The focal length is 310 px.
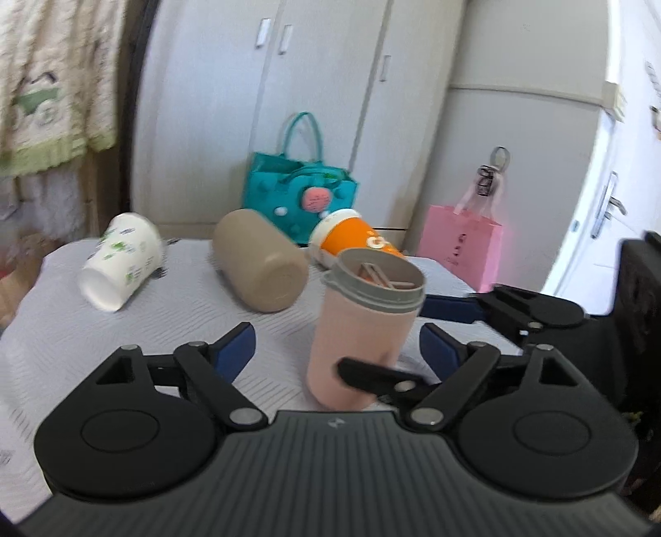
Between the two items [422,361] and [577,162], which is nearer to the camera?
[422,361]

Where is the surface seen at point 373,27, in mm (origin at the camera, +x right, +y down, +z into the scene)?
(124, -740, 789)

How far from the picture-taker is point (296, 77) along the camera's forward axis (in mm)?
784

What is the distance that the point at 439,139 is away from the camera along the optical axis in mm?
1123

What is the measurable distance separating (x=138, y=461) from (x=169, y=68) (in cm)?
88.5

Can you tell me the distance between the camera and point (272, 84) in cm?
76.7

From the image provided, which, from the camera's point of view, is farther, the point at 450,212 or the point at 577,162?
the point at 450,212

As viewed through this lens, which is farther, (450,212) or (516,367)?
(450,212)

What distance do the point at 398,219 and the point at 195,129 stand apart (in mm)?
826

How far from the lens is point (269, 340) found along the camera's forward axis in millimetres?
261

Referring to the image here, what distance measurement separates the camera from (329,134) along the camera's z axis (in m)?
0.918

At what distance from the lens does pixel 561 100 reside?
61.9cm

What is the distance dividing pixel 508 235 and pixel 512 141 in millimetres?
300

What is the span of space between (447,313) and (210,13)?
0.893 meters

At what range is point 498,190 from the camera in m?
0.840

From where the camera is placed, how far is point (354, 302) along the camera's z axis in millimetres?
167

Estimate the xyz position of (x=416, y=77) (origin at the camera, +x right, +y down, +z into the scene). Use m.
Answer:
(0.289, -0.639, 0.944)

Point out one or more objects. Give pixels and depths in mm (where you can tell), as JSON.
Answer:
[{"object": "pale quilted table", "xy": [83, 331], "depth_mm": 192}, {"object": "orange cup", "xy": [355, 242]}, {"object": "white printed cup", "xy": [122, 260], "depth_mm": 224}, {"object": "beige cup", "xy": [260, 267], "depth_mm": 264}]
